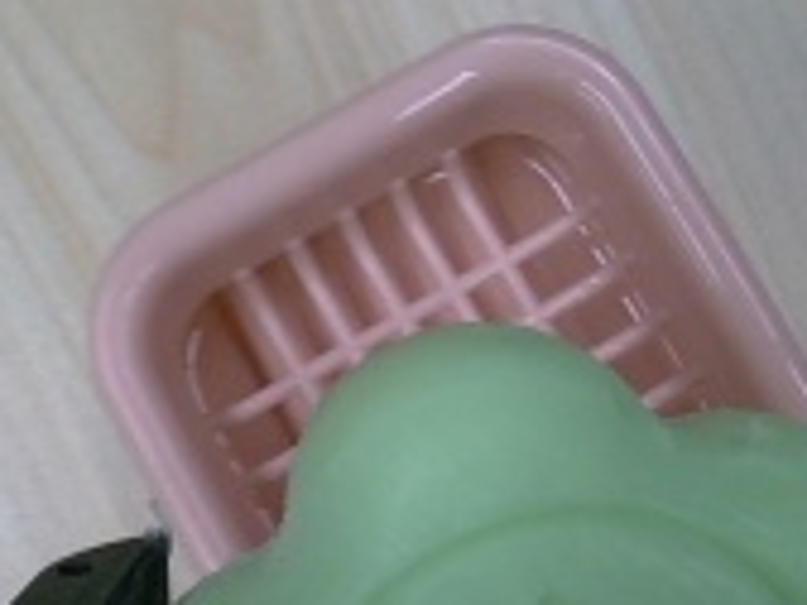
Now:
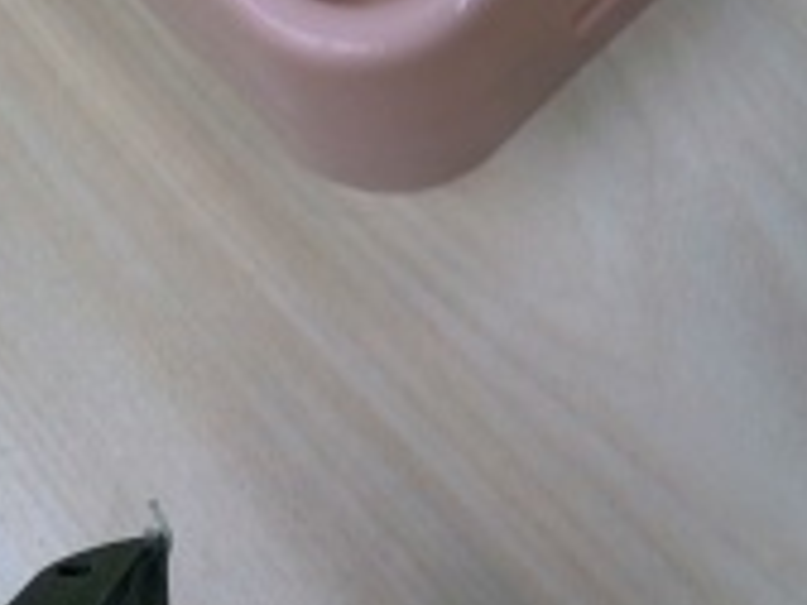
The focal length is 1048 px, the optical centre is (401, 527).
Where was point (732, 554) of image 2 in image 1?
out of view
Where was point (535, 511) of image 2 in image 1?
out of view
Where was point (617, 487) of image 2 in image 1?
out of view
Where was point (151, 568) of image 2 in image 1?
on the gripper
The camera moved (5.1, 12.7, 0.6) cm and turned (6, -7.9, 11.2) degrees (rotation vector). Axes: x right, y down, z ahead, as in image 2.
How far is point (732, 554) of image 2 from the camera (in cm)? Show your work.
Same point in image 1: out of view, so can't triangulate
Depth by eye ≈ 14.1 cm
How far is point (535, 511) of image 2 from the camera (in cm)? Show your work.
Same point in image 1: out of view, so can't triangulate
Depth by eye ≈ 14.6 cm
